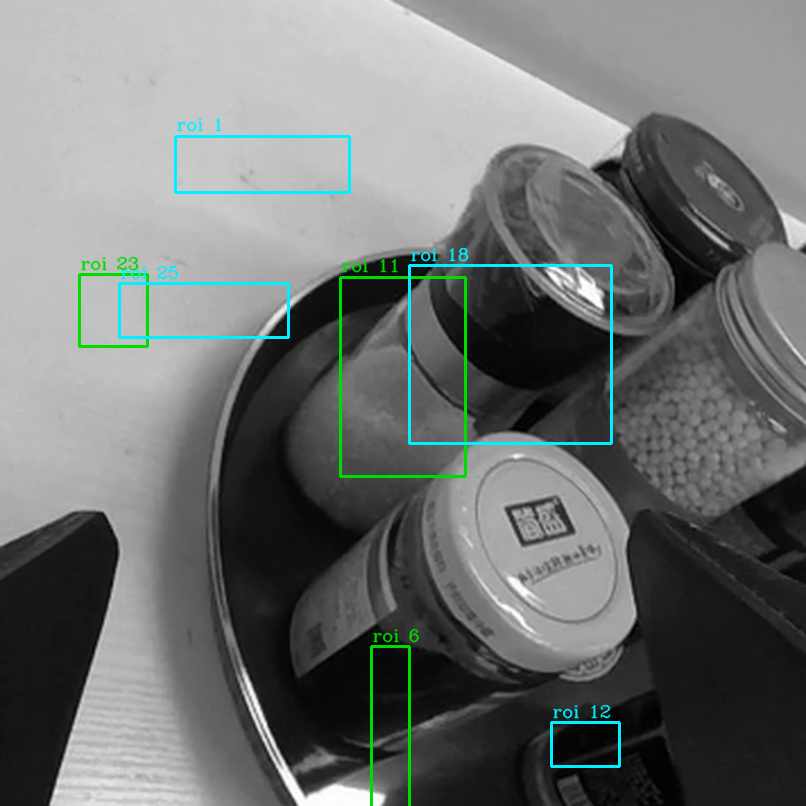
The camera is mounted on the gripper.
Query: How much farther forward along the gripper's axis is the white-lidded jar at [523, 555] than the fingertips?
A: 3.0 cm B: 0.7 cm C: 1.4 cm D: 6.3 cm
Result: A
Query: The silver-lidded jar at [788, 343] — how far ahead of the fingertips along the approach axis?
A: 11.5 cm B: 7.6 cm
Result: B
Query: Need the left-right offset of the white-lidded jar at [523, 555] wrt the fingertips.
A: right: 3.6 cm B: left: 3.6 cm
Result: A
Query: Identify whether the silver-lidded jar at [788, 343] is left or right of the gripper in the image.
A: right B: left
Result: A
